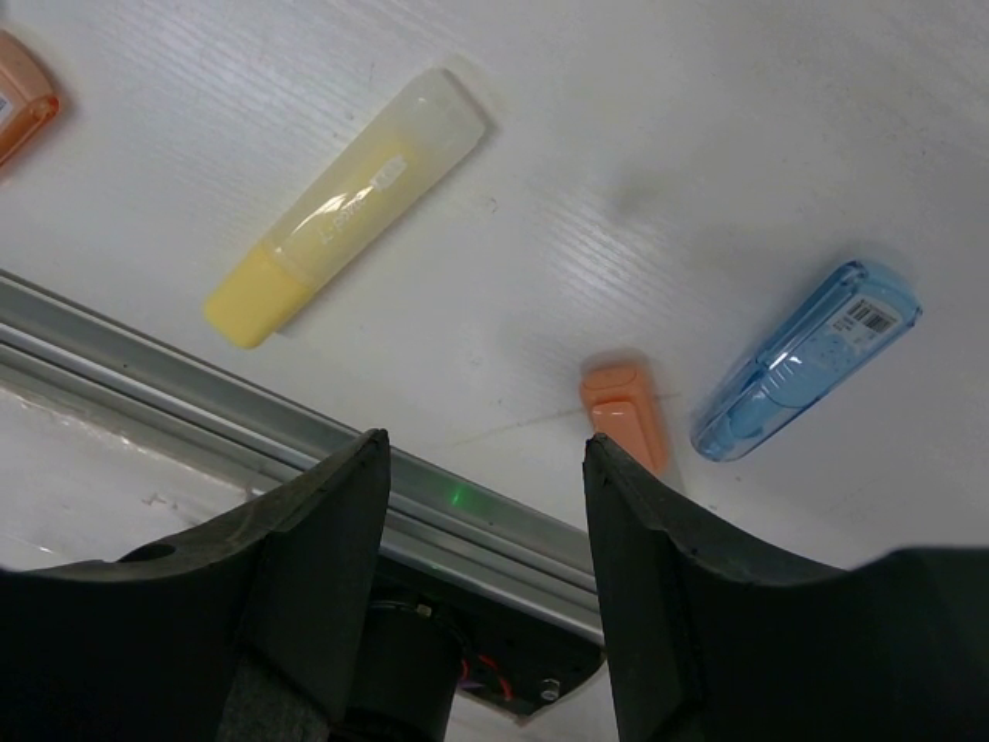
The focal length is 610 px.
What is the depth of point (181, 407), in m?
0.272
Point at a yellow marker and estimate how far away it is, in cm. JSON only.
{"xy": [427, 130], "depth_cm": 16.5}
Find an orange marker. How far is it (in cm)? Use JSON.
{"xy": [615, 393], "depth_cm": 20.4}
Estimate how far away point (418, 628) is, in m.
0.295
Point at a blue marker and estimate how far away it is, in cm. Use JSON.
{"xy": [863, 308], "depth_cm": 17.1}
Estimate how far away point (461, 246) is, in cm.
19.4
